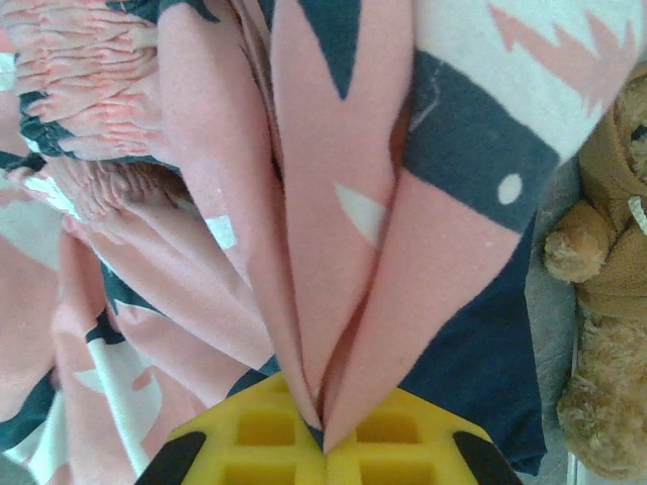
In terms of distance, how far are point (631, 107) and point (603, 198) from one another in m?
0.07

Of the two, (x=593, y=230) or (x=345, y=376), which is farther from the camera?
(x=593, y=230)

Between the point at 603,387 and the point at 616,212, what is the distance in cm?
13.1

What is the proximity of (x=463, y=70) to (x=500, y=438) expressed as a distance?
0.973 ft

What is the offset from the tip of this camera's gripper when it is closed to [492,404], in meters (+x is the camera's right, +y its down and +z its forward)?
(0.119, 0.085, 0.191)

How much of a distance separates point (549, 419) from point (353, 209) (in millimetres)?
364

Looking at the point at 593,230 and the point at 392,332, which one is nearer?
the point at 392,332

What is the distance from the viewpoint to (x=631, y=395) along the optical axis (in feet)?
0.93

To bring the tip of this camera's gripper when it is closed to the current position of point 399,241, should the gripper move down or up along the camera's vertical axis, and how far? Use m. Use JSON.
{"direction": "up", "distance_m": 0.035}

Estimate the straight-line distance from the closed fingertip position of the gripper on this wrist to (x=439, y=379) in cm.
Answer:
20.3

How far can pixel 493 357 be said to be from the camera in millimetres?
284

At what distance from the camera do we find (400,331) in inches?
2.39

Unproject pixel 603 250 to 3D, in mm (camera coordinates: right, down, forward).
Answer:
(201, 8, 286)

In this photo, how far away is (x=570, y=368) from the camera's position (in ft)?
1.11

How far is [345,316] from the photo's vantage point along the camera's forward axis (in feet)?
0.21

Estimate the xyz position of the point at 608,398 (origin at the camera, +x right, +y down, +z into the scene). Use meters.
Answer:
(0.208, 0.118, 0.290)

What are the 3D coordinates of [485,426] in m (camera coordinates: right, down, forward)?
(0.113, 0.134, 0.280)

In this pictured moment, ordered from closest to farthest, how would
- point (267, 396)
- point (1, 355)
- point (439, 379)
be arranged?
1. point (267, 396)
2. point (1, 355)
3. point (439, 379)

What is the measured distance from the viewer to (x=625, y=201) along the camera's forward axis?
28.2 cm

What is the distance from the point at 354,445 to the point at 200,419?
27 millimetres

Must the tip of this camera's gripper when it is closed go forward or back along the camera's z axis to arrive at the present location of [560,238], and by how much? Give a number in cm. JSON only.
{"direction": "forward", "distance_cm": 20.3}

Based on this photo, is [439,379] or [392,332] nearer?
[392,332]

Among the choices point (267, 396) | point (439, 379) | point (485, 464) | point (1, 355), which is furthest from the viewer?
point (439, 379)

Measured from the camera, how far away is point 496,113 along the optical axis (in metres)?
0.05

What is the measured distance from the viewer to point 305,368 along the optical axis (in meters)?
0.07

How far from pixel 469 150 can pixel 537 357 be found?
1.086ft

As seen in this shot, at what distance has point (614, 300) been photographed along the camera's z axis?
295mm
